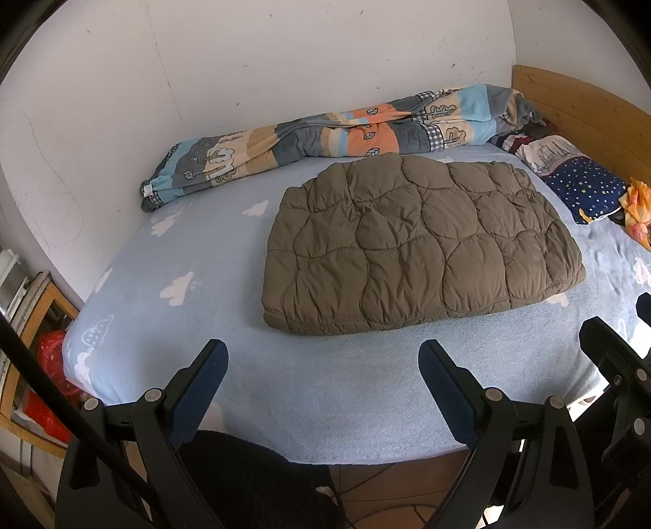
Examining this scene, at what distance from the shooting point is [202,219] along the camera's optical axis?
703 mm

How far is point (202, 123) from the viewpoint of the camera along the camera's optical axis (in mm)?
1132

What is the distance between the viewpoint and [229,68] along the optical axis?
3.024 feet

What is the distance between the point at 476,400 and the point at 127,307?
684 millimetres

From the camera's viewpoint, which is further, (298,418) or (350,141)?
(350,141)

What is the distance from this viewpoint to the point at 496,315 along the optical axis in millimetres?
304

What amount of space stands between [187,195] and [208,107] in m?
0.630

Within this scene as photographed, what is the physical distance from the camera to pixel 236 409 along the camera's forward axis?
295mm

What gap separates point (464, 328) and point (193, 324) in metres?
0.451

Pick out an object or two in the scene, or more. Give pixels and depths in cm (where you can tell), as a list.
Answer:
- rolled patchwork-print comforter (334,134): 78.2 cm
- scuffed white wall (285,53)

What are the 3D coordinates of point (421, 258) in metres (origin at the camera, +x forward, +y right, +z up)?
(0.294, 0.121, 0.018)

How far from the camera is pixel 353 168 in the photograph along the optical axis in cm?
39.3

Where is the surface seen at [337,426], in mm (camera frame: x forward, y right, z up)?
(269, 18, -190)

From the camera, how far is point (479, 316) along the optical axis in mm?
310

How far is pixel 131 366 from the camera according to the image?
359mm

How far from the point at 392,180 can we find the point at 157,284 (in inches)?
22.41

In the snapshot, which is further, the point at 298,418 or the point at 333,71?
the point at 333,71

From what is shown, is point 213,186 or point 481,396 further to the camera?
point 213,186
